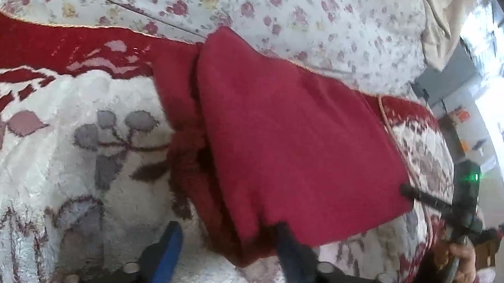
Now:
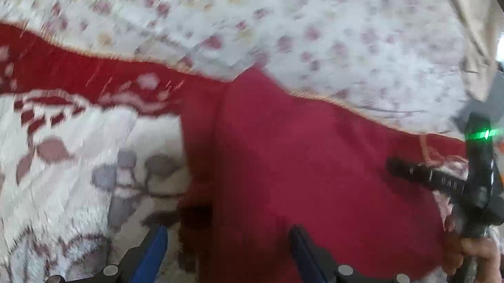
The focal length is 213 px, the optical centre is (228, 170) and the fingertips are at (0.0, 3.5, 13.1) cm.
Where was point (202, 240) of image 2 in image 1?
[194, 185]
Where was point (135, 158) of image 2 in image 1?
[114, 116]
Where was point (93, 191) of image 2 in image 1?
[77, 153]
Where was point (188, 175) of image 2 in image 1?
[171, 128]
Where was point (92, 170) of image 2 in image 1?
[73, 132]
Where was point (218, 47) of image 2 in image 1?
[184, 12]
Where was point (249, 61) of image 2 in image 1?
[213, 25]
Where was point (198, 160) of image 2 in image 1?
[178, 113]
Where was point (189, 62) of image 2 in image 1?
[153, 28]
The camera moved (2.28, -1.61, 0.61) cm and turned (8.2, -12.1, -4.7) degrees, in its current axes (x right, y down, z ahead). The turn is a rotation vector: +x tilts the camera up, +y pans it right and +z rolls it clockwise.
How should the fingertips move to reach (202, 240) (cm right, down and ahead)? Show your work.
Match in image 1: (194, 185)
Lens distortion: small
Corrected for the turn = (194, 185) rotated by (-8.2, 12.1, 4.7) degrees = (237, 215)
Parallax in x = 237 - 202 = 35 px
Pixels from centre = 237 - 228 = 9 px
Depth = (focal length * move right - pixels from centre * move ahead) / parallax = (213 * 2.28 - 9 * 0.61) / 35 = (485.64 - 5.49) / 35 = 480.15 / 35 = 13.7 cm
Right of the camera ~ -1.7 cm
Down from the camera ~ 4.7 cm
Offset = (right, down, depth) - fingertips = (-1.7, 4.7, 13.7) - (0.0, 3.5, 13.1) = (-1.7, 1.2, 0.6) cm
Would closing now pinch that exact spot? maybe
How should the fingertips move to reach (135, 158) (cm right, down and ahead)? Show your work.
Match in image 1: (114, 116)
Lens distortion: too large to triangulate
Depth ~ 16.5 cm
Right of the camera ~ -7.7 cm
Down from the camera ~ -1.0 cm
Offset = (right, down, depth) - fingertips = (-7.7, -1.0, 16.5) - (0.0, 3.5, 13.1) = (-7.7, -4.5, 3.4) cm
Would closing now pinch that exact spot? no
